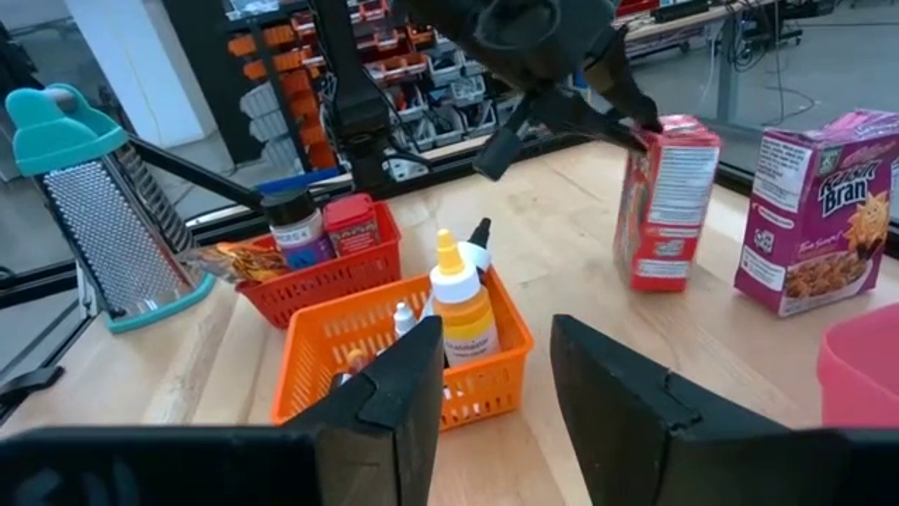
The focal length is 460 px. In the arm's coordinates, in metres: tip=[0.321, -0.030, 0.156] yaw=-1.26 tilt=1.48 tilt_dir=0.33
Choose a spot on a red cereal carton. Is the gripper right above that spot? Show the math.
Red cereal carton: pixel (670, 204)
Going straight down, the gripper lands: below the image
Gap right in the image ≈ 0.128 m
Gap up in the image ≈ 0.208 m
Image right, in the arm's axes = (cos(yaw), sin(yaw)) = (cos(-1.26), sin(-1.26)) = (0.306, -0.952)
Image up, in the arm's axes = (-sin(yaw), cos(yaw)) = (0.952, 0.306)
Move = gap right · image right + gap up · image up = 0.128 · (0.306, -0.952) + 0.208 · (0.952, 0.306) = (0.237, -0.058) m
New position = tip + move = (0.321, -0.030) + (0.237, -0.058) = (0.558, -0.088) m
Length of the move = √(0.237² + (-0.058)²) = 0.244 m
Lined up (within 0.02 m)? 0.244 ≥ 0.02, so no
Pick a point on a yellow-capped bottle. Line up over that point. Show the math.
Yellow-capped bottle: pixel (460, 312)
Going straight down, the gripper lands: below the image
Gap right in the image ≈ -0.024 m
Gap up in the image ≈ 0.133 m
Image right, in the arm's axes = (cos(yaw), sin(yaw)) = (cos(-1.26), sin(-1.26)) = (0.306, -0.952)
Image up, in the arm's axes = (-sin(yaw), cos(yaw)) = (0.952, 0.306)
Move = gap right · image right + gap up · image up = -0.024 · (0.306, -0.952) + 0.133 · (0.952, 0.306) = (0.119, 0.064) m
New position = tip + move = (0.321, -0.030) + (0.119, 0.064) = (0.440, 0.034) m
Length of the move = √(0.119² + 0.064²) = 0.135 m
Already lined up (within 0.02 m)? 0.135 ≥ 0.02, so no
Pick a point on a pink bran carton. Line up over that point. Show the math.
Pink bran carton: pixel (814, 211)
Going straight down, the gripper lands: below the image
Gap right in the image ≈ 0.193 m
Gap up in the image ≈ 0.162 m
Image right, in the arm's axes = (cos(yaw), sin(yaw)) = (cos(-1.26), sin(-1.26)) = (0.306, -0.952)
Image up, in the arm's axes = (-sin(yaw), cos(yaw)) = (0.952, 0.306)
Move = gap right · image right + gap up · image up = 0.193 · (0.306, -0.952) + 0.162 · (0.952, 0.306) = (0.213, -0.134) m
New position = tip + move = (0.321, -0.030) + (0.213, -0.134) = (0.534, -0.164) m
Length of the move = √(0.213² + (-0.134)²) = 0.252 m
Already lined up (within 0.02 m)? 0.252 ≥ 0.02, so no
